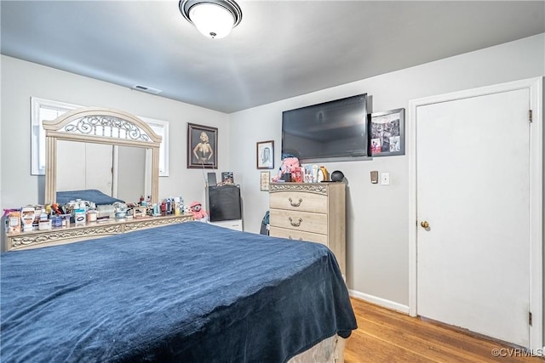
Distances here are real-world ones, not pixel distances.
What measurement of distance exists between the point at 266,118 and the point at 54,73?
96.3 inches

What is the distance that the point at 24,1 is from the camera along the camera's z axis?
5.15 ft

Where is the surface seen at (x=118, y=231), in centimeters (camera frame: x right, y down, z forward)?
(-156, 51, 254)

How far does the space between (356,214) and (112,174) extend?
279 centimetres

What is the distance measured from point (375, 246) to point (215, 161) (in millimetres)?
2666

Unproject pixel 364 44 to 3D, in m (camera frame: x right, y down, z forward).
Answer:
(0.76, -1.14, 2.07)

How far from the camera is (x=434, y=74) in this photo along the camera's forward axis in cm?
238

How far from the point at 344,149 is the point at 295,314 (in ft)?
6.77

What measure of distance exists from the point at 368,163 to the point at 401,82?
0.89m

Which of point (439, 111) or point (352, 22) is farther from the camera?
point (439, 111)

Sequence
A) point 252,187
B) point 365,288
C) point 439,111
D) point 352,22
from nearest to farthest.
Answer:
point 352,22 < point 439,111 < point 365,288 < point 252,187

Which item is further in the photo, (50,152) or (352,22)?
(50,152)

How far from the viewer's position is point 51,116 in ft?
8.34

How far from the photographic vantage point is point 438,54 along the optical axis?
2246mm

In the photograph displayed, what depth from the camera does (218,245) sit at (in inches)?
62.9

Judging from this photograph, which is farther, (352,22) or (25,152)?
(25,152)

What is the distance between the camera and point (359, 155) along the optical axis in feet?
9.03

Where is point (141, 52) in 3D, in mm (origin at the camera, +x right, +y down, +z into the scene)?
(-1139, -1128, 2184)

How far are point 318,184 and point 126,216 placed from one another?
2.15 m

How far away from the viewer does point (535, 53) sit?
1.95 metres

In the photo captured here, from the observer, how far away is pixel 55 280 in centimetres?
106

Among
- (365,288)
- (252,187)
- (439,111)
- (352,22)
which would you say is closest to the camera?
(352,22)

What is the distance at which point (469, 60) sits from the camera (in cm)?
221
